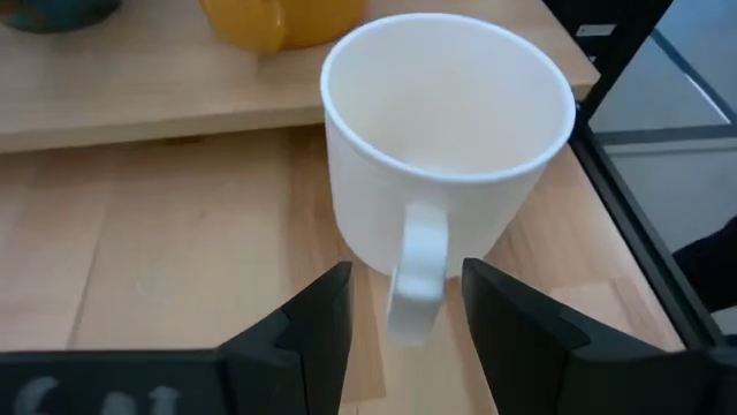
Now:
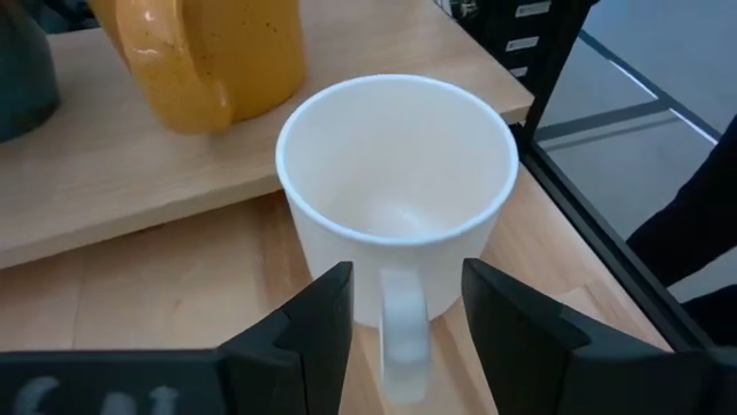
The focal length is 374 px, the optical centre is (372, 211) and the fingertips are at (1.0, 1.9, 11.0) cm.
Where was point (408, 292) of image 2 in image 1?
[432, 230]
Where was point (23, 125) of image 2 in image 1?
[83, 19]
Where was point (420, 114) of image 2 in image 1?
[481, 64]
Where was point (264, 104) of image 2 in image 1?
[316, 37]
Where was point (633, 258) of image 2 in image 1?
[674, 267]
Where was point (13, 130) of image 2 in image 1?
[73, 22]
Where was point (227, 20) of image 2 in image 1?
out of view
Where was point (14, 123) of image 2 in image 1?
[75, 16]
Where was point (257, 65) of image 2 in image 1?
out of view
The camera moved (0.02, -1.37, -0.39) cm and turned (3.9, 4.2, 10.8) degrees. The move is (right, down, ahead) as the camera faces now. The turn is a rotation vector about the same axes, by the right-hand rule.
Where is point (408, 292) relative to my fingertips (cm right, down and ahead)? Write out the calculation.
In image 1: (432, 230)
Lens distortion: small
Corrected for the turn = (432, 230) rotated by (-3.9, -4.2, -10.8) degrees = (409, 246)
Shift in y = 246 − 292 = -46 px
Pixels from centre = 246 − 211 = 35 px
Depth = (focal length × move down − pixels from centre × move ahead) ÷ shift = (374 × (-1.37) − 35 × (-0.39)) ÷ (-46) = (-512.38 − (-13.65)) ÷ (-46) = -498.73 ÷ (-46) = 10.8 cm
Right of the camera = (x − centre x) × depth ÷ focal length = (408 − 372) × 10.8 ÷ 374 = 1.0 cm
Down from the camera = (y − centre y) × depth ÷ focal length = (292 − 211) × 10.8 ÷ 374 = 2.3 cm
Offset = (right, down, depth) − fingertips = (1.0, 2.3, 10.8) − (1.0, 1.9, 11.0) = (0.0, 0.4, -0.2) cm
Between the fingers? yes
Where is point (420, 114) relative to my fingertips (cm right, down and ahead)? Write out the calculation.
In image 1: (481, 64)
Lens distortion: small
Corrected for the turn = (481, 64) rotated by (-3.9, -4.2, -10.8) degrees = (424, 80)
Shift in y = 80 − 114 = -34 px
Pixels from centre = 80 − 211 = -131 px
Depth = (focal length × move down − pixels from centre × move ahead) ÷ shift = (374 × (-1.37) − (-131) × (-0.39)) ÷ (-34) = (-512.38 − 51.09) ÷ (-34) = -563.47 ÷ (-34) = 16.6 cm
Right of the camera = (x − centre x) × depth ÷ focal length = (420 − 372) × 16.6 ÷ 374 = 2.1 cm
Down from the camera = (y − centre y) × depth ÷ focal length = (114 − 211) × 16.6 ÷ 374 = -4.3 cm
Offset = (right, down, depth) − fingertips = (2.1, -4.3, 16.6) − (1.0, 1.9, 11.0) = (1.1, -6.2, 5.6) cm
Between the fingers? no
